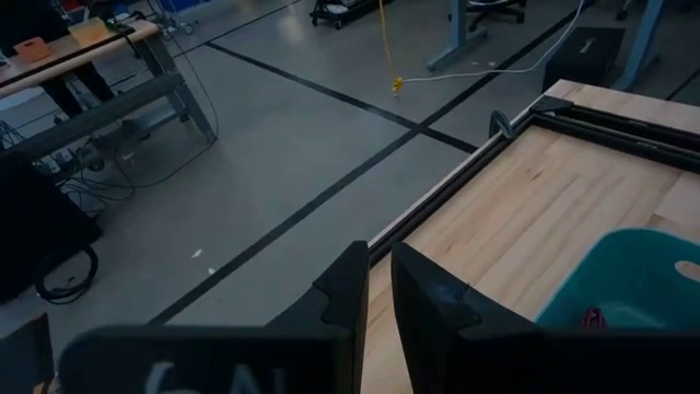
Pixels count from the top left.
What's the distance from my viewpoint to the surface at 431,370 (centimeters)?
Approximately 7.2 centimeters.
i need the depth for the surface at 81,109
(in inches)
109.1 inches or so.
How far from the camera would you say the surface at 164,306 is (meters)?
Somewhere near 1.623 meters.
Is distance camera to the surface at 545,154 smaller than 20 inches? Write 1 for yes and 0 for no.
0
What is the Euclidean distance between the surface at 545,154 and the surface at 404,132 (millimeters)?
Straight line: 1597 millimeters.
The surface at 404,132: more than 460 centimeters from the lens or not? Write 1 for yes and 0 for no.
0
